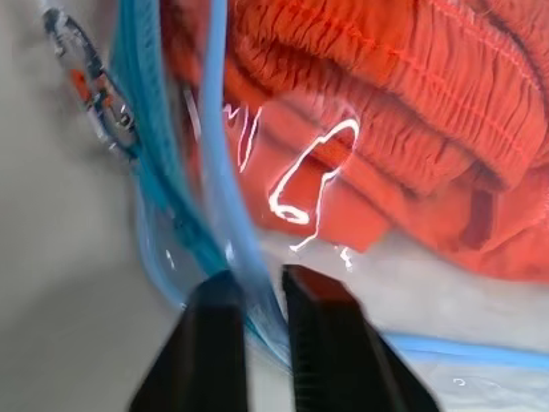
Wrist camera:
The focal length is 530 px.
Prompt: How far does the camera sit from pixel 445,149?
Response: Pixel 445,149 sits about 0.129 metres away.

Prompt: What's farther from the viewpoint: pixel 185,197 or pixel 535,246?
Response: Probably pixel 535,246.

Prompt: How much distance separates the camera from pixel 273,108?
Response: 0.114 metres.

